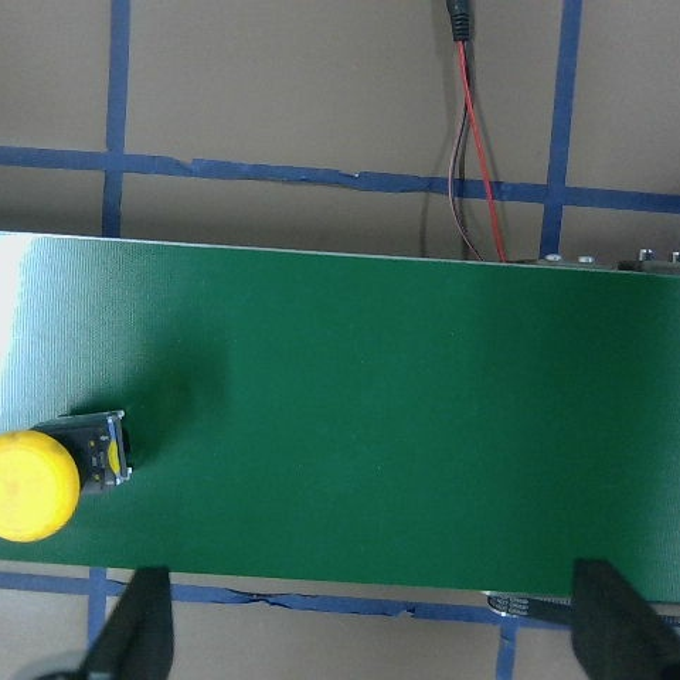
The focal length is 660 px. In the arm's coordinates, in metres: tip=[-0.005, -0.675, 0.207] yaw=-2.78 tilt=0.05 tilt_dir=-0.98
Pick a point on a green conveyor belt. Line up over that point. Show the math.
Green conveyor belt: pixel (346, 418)
Spot straight below the gripper: (350, 457)
Error right in the picture ≈ -0.002 m
Error up in the picture ≈ 0.018 m
Picture right, in the arm's axes = (cos(yaw), sin(yaw)) = (cos(-2.78), sin(-2.78)) = (-0.935, -0.354)
Picture up, in the arm's axes = (-sin(yaw), cos(yaw)) = (0.354, -0.935)
Move = error right · picture right + error up · picture up = -0.002 · (-0.935, -0.354) + 0.018 · (0.354, -0.935) = (0.008, -0.016) m
Goal = tip + move = (-0.005, -0.675) + (0.008, -0.016) = (0.003, -0.691) m
Length of the move = √(0.008² + (-0.016)²) = 0.018 m
Lined up to begin with (within 0.02 m)? 0.018 < 0.02, so yes
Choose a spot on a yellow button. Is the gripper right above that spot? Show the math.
Yellow button: pixel (24, 478)
Spot straight below the gripper: (350, 457)
Error right in the picture ≈ -0.125 m
Error up in the picture ≈ 0.006 m, ignoring height (the point only appears below the landing spot because of the viewpoint)
Picture right, in the arm's axes = (cos(yaw), sin(yaw)) = (cos(-2.78), sin(-2.78)) = (-0.935, -0.354)
Picture up, in the arm's axes = (-sin(yaw), cos(yaw)) = (0.354, -0.935)
Move = error right · picture right + error up · picture up = -0.125 · (-0.935, -0.354) + 0.006 · (0.354, -0.935) = (0.119, 0.039) m
Goal = tip + move = (-0.005, -0.675) + (0.119, 0.039) = (0.114, -0.636) m
Length of the move = √(0.119² + 0.039²) = 0.125 m
Lined up (within 0.02 m)? 0.125 ≥ 0.02, so no
